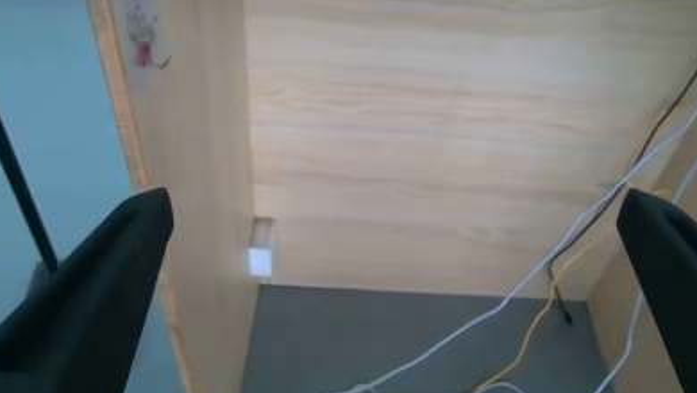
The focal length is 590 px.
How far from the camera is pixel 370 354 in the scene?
1.16 m

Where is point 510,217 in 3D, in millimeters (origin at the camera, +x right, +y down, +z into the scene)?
(307, 42, 1134)

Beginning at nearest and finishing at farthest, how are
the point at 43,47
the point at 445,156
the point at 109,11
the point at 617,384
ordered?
the point at 109,11, the point at 445,156, the point at 617,384, the point at 43,47

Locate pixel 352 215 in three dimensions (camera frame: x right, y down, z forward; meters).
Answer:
(0.009, 0.039, 1.129)

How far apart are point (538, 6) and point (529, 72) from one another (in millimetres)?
104

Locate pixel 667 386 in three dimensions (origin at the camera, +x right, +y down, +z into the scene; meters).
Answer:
(0.544, 0.325, 1.000)

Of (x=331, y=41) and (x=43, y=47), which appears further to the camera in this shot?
(x=43, y=47)

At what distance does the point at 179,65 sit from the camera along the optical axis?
19.79 inches

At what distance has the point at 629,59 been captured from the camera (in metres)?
0.91

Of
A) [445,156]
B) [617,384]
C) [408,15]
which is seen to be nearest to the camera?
[408,15]

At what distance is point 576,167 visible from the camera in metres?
1.05

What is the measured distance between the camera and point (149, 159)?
17.16 inches

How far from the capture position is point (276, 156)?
3.391 ft

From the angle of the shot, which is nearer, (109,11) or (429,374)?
(109,11)

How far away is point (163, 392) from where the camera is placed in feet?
3.54

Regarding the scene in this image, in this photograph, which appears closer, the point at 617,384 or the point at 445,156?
the point at 445,156

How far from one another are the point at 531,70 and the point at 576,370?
2.025 ft

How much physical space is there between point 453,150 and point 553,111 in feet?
0.56

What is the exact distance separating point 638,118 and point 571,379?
519mm

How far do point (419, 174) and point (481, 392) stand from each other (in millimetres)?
436

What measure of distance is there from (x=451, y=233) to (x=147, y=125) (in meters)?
0.82

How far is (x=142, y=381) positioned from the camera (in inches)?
43.20

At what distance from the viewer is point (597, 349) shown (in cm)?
121.0
